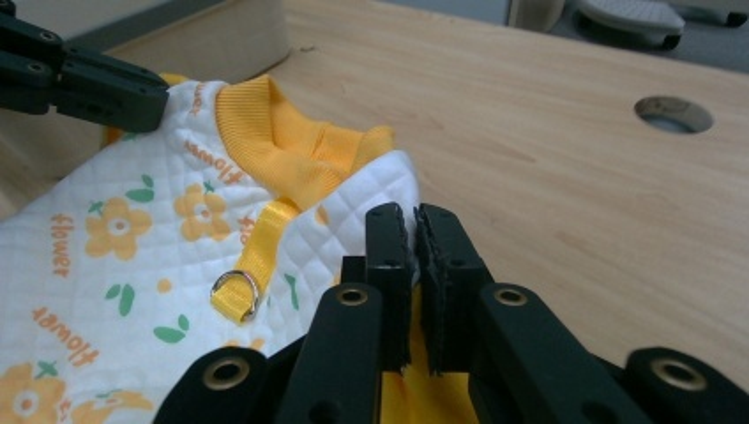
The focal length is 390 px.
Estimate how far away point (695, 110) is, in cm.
28.1
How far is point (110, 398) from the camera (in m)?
0.134
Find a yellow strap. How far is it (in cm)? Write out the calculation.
Pixel: (235, 301)
Endpoints: (226, 315), (284, 200)
Span in pixels = √((284 - 226)² + (315 - 200)²) = 129 px
True span ≈ 5.7 cm
Depth = focal length × true span / span in pixels = 390 × 5.7 / 129 = 17.2 cm
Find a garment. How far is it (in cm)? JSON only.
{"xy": [117, 249], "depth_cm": 17.9}
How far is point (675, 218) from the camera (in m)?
0.217
